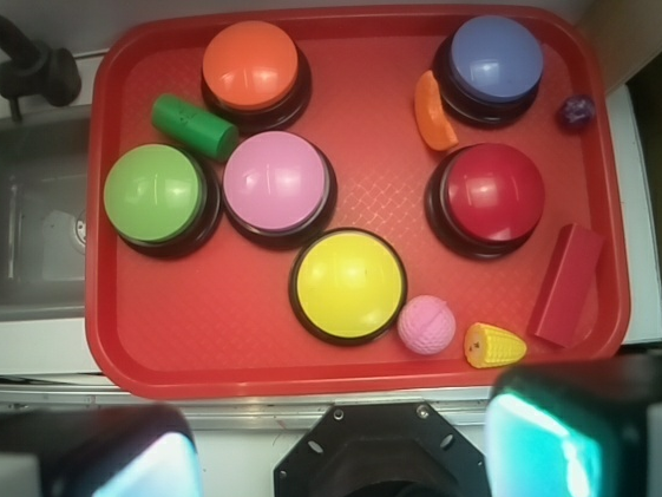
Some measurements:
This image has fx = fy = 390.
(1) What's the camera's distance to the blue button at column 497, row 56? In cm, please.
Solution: Roughly 27.7 cm.
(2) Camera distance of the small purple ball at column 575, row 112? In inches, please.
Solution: The camera is 11.4 in from the small purple ball at column 575, row 112.
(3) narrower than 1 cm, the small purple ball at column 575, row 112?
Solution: No
